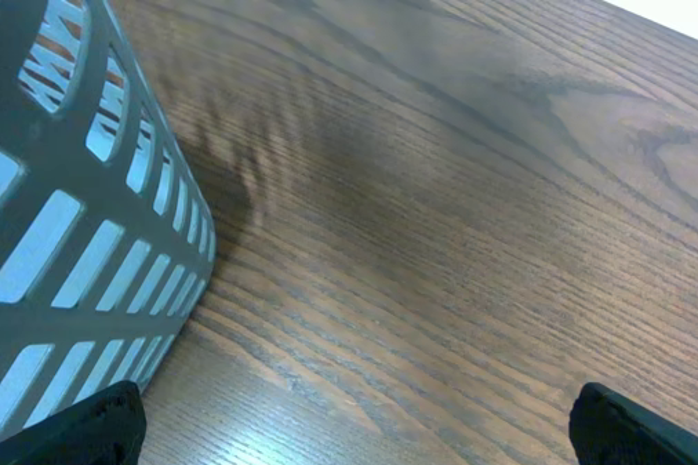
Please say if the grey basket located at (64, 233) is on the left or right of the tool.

Left.

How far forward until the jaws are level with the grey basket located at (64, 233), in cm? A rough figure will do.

Approximately 2 centimeters.

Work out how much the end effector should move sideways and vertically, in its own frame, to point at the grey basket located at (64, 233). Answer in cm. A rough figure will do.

Left by 6 centimeters and up by 3 centimeters.

